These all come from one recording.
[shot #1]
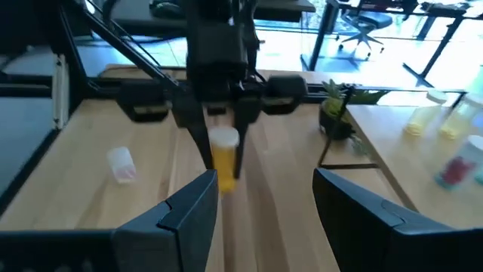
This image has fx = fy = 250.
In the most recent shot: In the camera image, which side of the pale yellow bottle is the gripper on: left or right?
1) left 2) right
1
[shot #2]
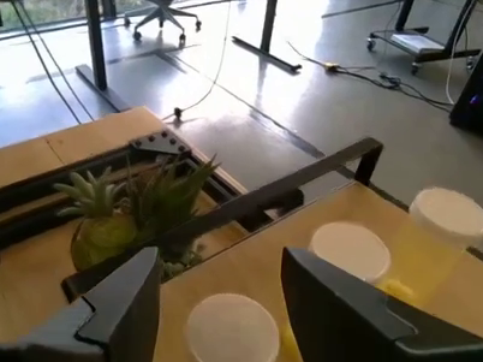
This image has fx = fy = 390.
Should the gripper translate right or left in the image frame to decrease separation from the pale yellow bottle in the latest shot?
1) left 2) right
2
